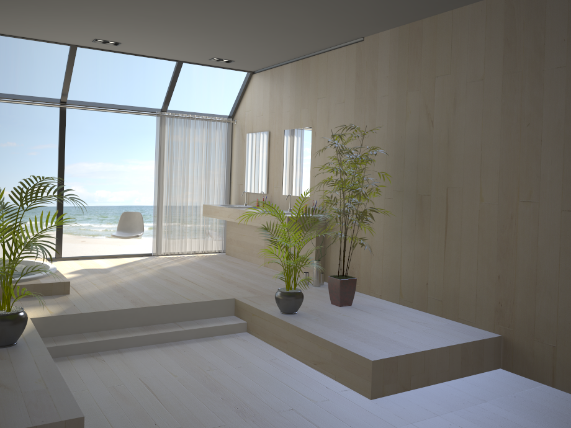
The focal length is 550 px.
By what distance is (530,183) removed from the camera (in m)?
4.18

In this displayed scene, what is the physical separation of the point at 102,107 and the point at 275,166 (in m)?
2.54

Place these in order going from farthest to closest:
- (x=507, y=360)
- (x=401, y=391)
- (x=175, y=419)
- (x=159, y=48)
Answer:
1. (x=159, y=48)
2. (x=507, y=360)
3. (x=401, y=391)
4. (x=175, y=419)

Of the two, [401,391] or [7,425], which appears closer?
[7,425]

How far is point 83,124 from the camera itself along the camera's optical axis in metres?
17.1

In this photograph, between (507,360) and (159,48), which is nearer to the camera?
(507,360)

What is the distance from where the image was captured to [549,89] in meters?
4.02

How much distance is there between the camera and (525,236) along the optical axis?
4.23 metres

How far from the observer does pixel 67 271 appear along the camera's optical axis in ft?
21.9

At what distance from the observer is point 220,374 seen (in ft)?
13.5

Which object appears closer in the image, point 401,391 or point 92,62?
point 401,391

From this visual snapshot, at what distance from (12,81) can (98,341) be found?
14.1m

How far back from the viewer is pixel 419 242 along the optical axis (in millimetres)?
5181

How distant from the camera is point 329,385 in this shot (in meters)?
3.98

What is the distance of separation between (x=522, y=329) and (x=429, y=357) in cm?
85

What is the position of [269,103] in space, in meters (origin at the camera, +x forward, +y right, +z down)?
(7.61, -0.23, -1.54)

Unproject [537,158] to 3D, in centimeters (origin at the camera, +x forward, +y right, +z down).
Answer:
(412, 191, -42)

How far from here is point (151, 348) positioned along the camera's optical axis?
15.4 ft

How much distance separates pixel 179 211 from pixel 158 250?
0.65 metres

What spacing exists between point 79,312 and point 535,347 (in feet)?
12.1

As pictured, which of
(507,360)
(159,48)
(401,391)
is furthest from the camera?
(159,48)

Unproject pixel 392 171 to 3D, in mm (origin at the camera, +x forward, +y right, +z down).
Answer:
(5488, 1076, -428)

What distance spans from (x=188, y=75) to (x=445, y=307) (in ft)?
48.9
